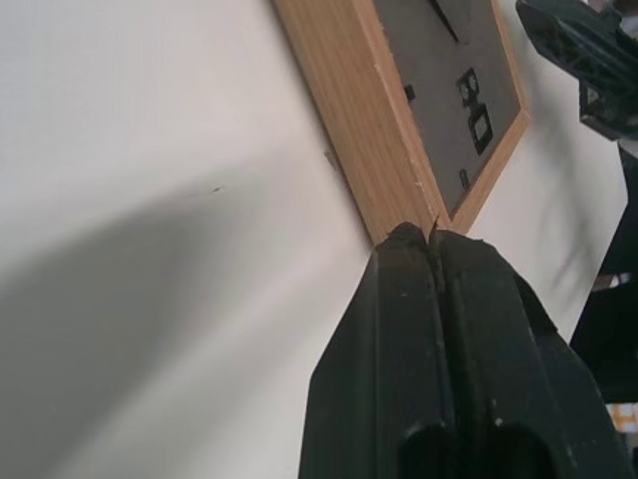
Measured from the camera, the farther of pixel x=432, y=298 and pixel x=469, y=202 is pixel x=469, y=202.
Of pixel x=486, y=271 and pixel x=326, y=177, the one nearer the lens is pixel x=486, y=271.
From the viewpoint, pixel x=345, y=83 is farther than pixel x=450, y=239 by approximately 7 centimetres.
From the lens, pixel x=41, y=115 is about 10 centimetres away.
